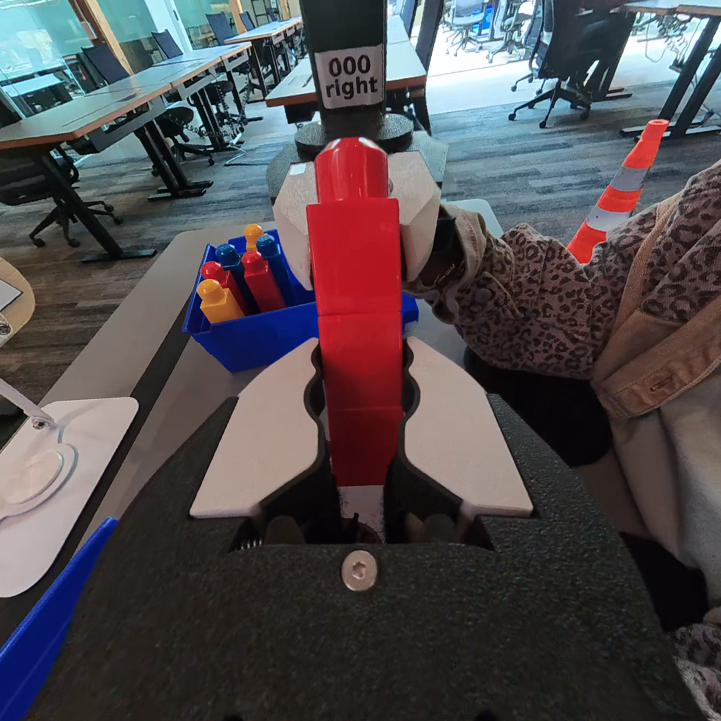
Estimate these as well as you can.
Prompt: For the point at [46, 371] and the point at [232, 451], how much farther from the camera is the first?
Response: About 1.48 m.

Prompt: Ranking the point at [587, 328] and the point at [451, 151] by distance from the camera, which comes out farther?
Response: The point at [451, 151].

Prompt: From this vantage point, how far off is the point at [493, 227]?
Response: About 0.59 m.

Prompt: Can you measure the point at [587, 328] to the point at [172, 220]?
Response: About 3.11 m.

